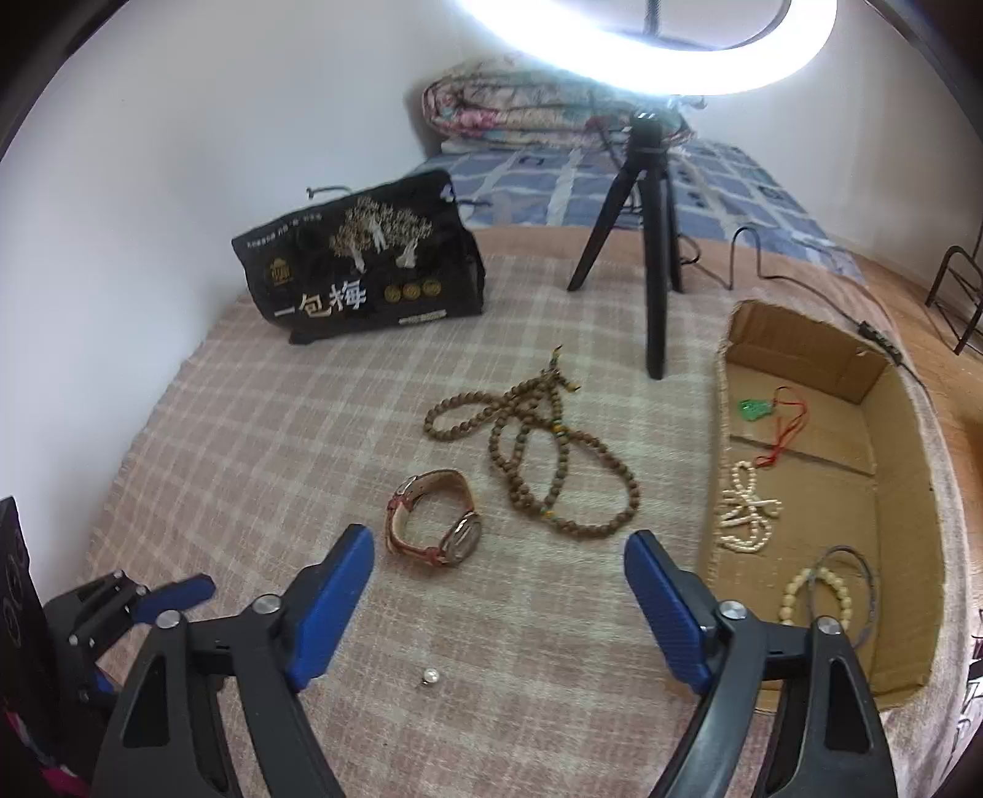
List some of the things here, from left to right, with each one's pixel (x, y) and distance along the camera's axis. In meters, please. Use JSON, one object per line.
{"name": "black snack bag", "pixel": [400, 252], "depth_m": 0.302}
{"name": "brown leather wristwatch", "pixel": [462, 539], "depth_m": 0.208}
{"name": "brown wooden bead necklace", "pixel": [536, 402], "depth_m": 0.262}
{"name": "black tripod", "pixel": [646, 164], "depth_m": 0.205}
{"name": "green pendant", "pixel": [752, 410], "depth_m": 0.233}

